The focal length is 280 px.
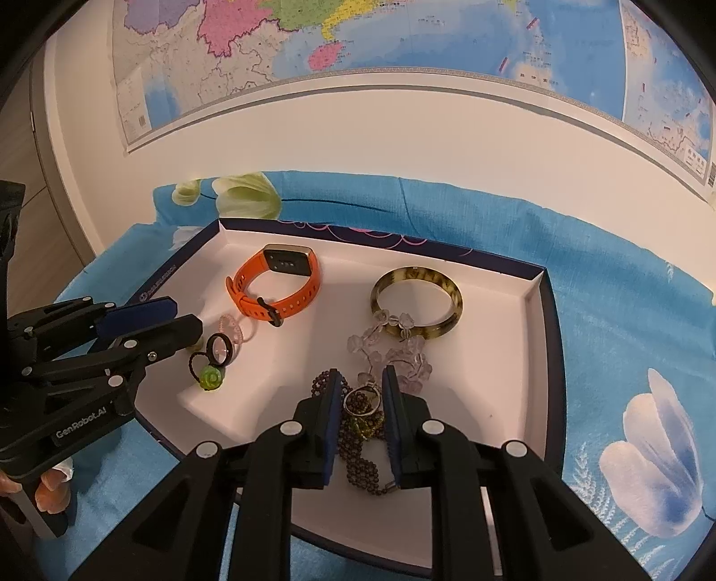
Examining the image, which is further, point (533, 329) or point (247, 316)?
point (247, 316)

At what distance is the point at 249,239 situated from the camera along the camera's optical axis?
0.241m

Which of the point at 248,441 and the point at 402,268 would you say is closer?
the point at 248,441

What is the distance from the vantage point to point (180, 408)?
0.138 metres

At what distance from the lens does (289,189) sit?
0.279 metres

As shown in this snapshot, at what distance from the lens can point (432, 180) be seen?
0.234 m

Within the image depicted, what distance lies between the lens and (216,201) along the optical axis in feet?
1.062

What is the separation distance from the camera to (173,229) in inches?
12.24

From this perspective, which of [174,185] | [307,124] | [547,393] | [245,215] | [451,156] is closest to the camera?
[547,393]

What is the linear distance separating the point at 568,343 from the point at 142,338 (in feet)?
0.842

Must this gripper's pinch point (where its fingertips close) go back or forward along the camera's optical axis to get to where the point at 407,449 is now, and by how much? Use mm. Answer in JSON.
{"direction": "back", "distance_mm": 58}

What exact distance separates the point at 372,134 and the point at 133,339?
0.251 meters

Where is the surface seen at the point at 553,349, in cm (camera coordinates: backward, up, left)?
(-12.3, -2.2, -10.7)

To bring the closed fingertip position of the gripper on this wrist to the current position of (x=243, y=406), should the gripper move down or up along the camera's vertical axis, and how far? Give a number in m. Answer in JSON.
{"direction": "down", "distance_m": 0.019}

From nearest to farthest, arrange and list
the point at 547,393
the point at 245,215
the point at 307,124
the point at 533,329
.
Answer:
1. the point at 547,393
2. the point at 533,329
3. the point at 307,124
4. the point at 245,215

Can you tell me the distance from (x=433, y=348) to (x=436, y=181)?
0.542 ft

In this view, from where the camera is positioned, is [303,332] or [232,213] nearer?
[303,332]

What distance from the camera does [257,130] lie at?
25.7 centimetres

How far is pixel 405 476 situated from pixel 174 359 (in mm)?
176

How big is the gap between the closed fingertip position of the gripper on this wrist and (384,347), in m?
0.034

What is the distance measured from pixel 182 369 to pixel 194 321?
0.051 metres

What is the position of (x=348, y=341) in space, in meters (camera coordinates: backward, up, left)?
(-0.163, -0.019, 0.007)

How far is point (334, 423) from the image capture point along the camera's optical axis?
0.086 m

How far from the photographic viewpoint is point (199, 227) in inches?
12.12

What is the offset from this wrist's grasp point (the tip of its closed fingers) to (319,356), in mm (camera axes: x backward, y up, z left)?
(-31, 8, 25)

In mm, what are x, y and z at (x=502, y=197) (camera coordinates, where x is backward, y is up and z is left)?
(-212, 102, -131)

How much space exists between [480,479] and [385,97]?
0.273 meters
